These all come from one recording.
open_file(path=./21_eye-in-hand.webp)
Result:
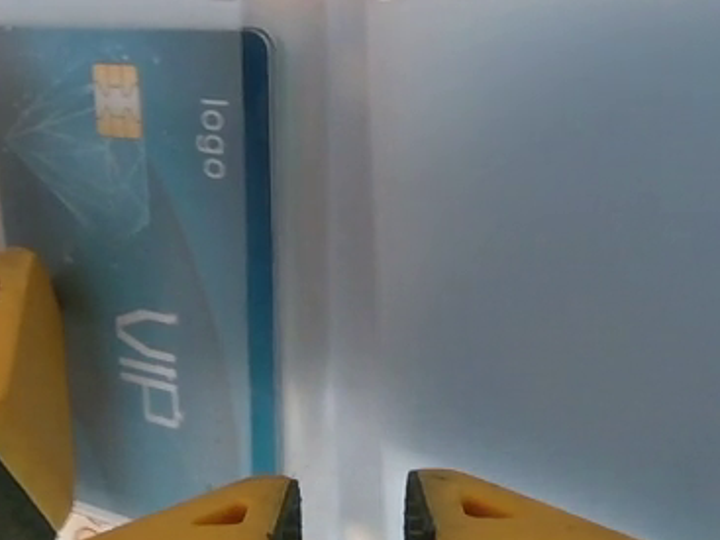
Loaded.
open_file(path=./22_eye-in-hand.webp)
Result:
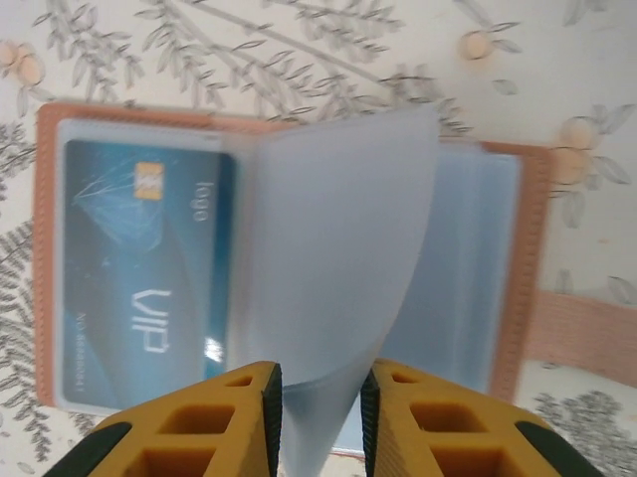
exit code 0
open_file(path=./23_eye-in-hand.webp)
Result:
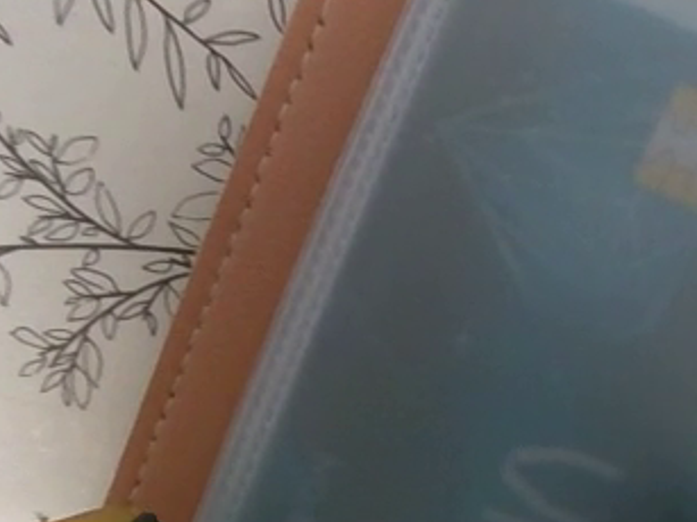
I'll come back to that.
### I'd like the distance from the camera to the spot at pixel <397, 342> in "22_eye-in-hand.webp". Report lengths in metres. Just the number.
0.120

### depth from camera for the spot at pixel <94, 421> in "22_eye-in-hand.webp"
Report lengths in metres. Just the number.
0.142

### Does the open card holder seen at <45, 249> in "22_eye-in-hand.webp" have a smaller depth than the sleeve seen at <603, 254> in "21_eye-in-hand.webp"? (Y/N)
N

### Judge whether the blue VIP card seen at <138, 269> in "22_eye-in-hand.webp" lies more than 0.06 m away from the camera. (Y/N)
Y

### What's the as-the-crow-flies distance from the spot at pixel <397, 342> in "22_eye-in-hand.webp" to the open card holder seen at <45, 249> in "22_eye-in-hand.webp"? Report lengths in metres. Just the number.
0.122

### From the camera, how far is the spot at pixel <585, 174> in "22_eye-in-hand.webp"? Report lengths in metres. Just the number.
0.113

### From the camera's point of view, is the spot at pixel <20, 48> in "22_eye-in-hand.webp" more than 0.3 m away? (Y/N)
N

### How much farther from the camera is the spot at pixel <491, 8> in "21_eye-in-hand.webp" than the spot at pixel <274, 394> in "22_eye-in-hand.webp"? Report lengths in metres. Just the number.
0.021

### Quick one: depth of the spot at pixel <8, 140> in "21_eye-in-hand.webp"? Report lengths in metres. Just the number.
0.126

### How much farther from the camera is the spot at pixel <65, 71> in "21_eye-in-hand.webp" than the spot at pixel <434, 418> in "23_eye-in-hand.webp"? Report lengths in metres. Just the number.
0.020

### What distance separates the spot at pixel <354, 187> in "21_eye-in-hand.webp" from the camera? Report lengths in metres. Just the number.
0.116

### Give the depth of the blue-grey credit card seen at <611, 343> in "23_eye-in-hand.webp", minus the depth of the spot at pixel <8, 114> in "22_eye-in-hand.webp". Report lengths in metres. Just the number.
-0.040

